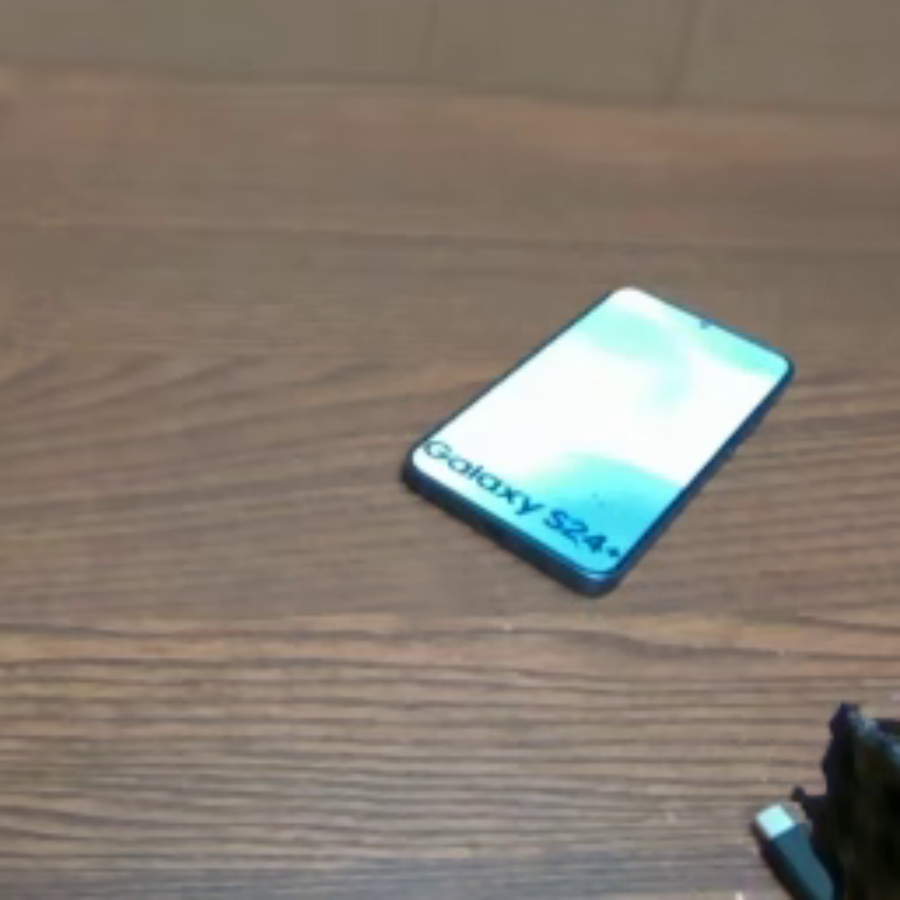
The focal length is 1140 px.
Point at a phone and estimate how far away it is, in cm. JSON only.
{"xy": [569, 464], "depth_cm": 36.8}
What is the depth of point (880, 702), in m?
0.312
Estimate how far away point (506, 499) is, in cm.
35.1
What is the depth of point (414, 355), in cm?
42.1
